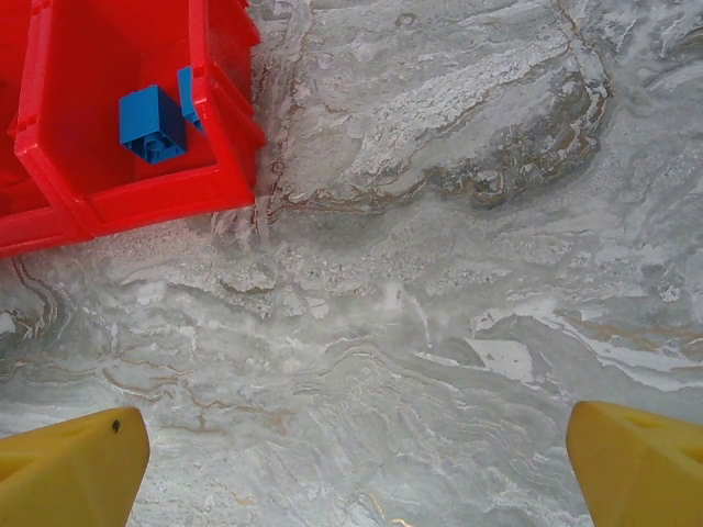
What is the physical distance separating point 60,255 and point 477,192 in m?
0.311

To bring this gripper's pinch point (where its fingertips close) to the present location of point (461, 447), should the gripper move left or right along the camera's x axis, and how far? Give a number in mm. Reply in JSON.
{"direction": "right", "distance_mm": 56}

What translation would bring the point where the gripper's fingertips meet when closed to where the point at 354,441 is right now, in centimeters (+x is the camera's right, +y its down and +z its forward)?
(0.0, 6.4, 14.5)

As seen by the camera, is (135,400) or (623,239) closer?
(623,239)

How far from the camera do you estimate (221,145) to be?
0.784ft

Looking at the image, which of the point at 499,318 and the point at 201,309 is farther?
the point at 201,309

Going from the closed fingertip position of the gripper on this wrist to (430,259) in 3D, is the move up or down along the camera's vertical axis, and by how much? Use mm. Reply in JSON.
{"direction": "up", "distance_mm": 38}

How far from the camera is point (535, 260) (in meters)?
0.236

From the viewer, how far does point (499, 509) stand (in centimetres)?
21.2

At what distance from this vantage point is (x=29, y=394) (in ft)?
1.002

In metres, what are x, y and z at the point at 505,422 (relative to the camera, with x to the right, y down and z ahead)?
(0.079, 0.082, 0.221)

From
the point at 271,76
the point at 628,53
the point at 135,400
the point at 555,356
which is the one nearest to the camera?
the point at 555,356

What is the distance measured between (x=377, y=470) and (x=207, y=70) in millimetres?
235

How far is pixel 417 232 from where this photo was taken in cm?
25.8

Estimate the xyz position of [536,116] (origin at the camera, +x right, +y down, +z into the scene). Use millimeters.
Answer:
(110, -88, 255)

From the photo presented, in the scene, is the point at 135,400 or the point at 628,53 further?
the point at 135,400

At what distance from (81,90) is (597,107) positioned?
12.88 inches

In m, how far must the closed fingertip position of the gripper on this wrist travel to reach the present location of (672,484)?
0.056

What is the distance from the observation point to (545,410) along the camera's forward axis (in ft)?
0.712

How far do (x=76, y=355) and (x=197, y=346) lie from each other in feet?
0.325

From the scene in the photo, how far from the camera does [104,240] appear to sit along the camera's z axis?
0.321 metres

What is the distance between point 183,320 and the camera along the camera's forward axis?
0.286 m

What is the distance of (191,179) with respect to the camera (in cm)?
25.5

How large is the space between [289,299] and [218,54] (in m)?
0.154

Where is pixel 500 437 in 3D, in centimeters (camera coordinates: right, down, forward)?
(7.6, 8.9, 22.0)

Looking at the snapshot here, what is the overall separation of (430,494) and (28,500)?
202mm

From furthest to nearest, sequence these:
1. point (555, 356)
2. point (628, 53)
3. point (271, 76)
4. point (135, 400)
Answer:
point (271, 76) → point (135, 400) → point (628, 53) → point (555, 356)
